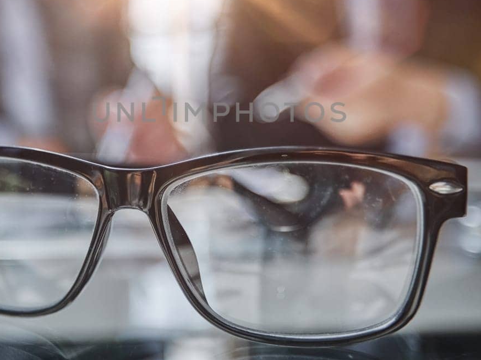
How far is it from the black eyeglasses at pixel (205, 230) over to the eyeglass nose bridge at pixel (129, 189)? No need to be exact.
2 centimeters
